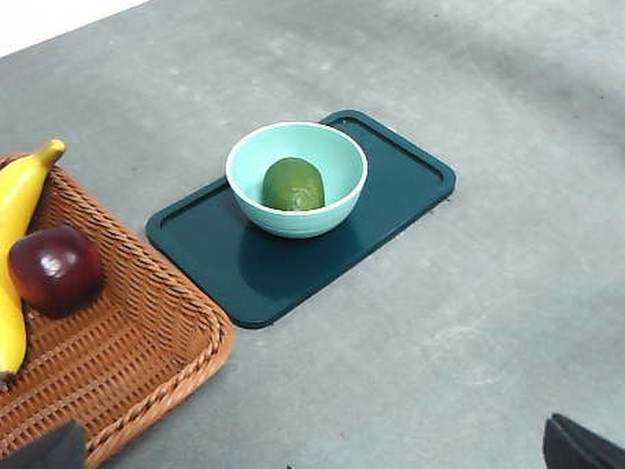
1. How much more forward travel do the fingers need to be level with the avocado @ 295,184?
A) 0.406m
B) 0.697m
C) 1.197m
A) 0.406m
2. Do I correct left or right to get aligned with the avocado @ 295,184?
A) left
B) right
A) left
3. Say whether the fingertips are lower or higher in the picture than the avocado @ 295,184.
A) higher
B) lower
B) lower
